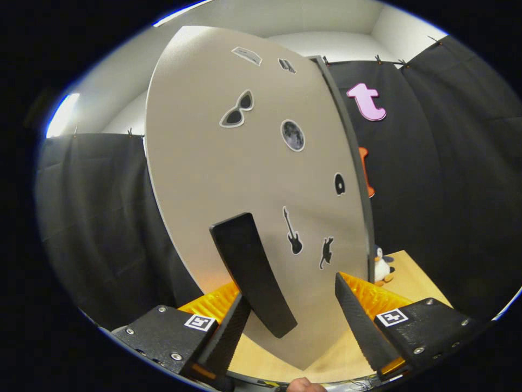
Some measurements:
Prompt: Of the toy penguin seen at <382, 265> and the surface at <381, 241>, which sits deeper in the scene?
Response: surface at <381, 241>

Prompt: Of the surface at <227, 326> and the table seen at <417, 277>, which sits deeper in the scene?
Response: table seen at <417, 277>

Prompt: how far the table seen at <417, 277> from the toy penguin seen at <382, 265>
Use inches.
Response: 7.1

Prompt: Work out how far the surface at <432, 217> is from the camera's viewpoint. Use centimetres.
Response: 57.9

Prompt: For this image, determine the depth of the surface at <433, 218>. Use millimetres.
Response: 575

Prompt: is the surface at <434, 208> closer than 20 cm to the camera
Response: Nope.

